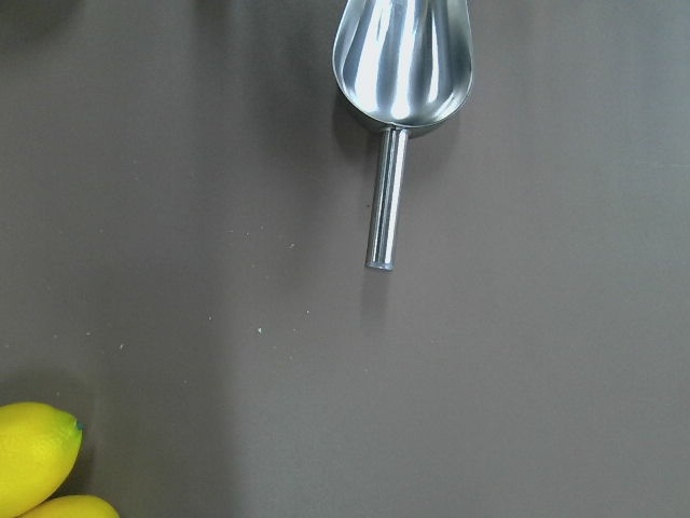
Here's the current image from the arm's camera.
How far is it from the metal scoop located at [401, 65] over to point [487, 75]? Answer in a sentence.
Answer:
The real-world distance between the metal scoop located at [401, 65] and point [487, 75] is approximately 7.3 centimetres.
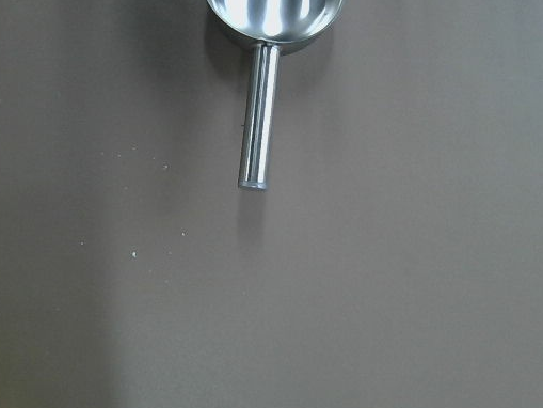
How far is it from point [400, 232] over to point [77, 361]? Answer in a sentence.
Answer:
The real-world distance between point [400, 232] and point [77, 361] is approximately 25.4 centimetres.
